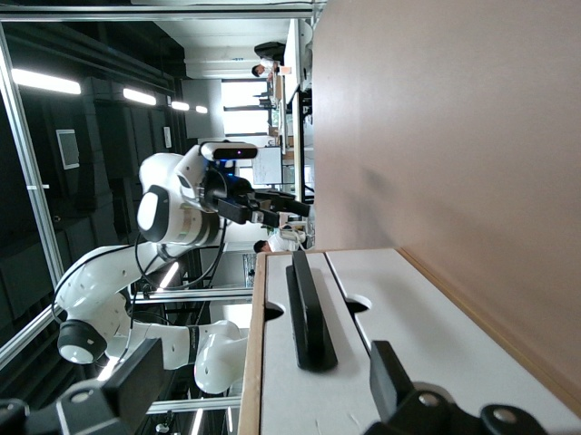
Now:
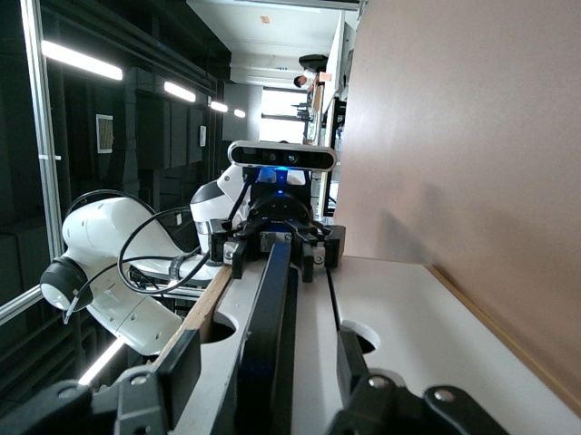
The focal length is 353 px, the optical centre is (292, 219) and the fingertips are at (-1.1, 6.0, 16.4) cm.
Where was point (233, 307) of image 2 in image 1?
[276, 297]
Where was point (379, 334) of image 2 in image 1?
[370, 300]
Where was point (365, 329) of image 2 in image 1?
[360, 298]
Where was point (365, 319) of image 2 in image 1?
[359, 291]
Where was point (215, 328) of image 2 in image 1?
[268, 312]
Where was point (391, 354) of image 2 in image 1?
[380, 311]
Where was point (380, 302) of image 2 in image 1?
[365, 278]
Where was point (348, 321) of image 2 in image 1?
[349, 294]
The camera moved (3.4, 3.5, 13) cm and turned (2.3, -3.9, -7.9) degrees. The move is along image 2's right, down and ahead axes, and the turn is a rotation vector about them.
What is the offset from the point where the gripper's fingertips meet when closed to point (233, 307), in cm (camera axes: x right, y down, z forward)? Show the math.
In image 1: (276, 297)
Lens distortion: small
Without the rotation = (276, 297) rotated by (-2.3, 3.9, 7.9) degrees = (288, 310)
Parallax in x = 288 - 233 = 55 px
Pixels from centre = 288 - 292 = -4 px
Depth = (focal length · move right - pixels from centre · move ahead) / parallax = (353 · 3.4 - (-4) · 13) / 55 = (1200.2 - (-52)) / 55 = 1252.2 / 55 = 22.8 cm
Right of the camera = (x - centre x) · depth / focal length = (233 - 292) · 22.8 / 353 = -3.8 cm
Down from the camera = (y - centre y) · depth / focal length = (307 - 219) · 22.8 / 353 = 5.7 cm
Offset = (right, down, depth) - fingertips = (-3.8, 5.7, 22.8) - (-1.1, 6.0, 16.4) = (-2.7, -0.3, 6.4) cm
Between the fingers? no
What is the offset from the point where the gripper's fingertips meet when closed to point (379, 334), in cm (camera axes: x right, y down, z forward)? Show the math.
In image 1: (370, 300)
Lens distortion: small
Without the rotation = (370, 300) rotated by (-2.3, 3.9, 7.9) degrees = (383, 328)
Parallax in y = 328 - 334 = -6 px, too small to triangulate
Estimated depth ≈ 21.1 cm
Right of the camera = (x - centre x) · depth / focal length = (379 - 292) · 21.1 / 353 = 5.2 cm
Down from the camera = (y - centre y) · depth / focal length = (334 - 219) · 21.1 / 353 = 6.9 cm
Offset = (right, down, depth) - fingertips = (5.2, 6.9, 21.1) - (-1.1, 6.0, 16.4) = (6.3, 0.9, 4.7) cm
Between the fingers? no
